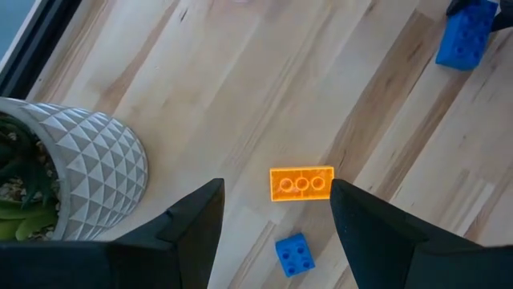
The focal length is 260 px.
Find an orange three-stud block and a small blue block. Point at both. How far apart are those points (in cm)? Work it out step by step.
Orange three-stud block: pixel (301, 184), depth ≈ 25.9 cm
Small blue block: pixel (294, 254), depth ≈ 26.3 cm
Gap in the image plane ≈ 7.3 cm
Depth gap = 26.3 − 25.9 = 0.4 cm
Straight-line distance = √(gap in the image plane² + depth gap²) = √(7.3² + 0.4²) = 7.3 cm
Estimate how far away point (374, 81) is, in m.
0.273
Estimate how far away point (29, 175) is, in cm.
15.9
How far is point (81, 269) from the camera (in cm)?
3.5
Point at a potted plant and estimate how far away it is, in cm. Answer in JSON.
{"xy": [64, 172], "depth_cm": 16.2}
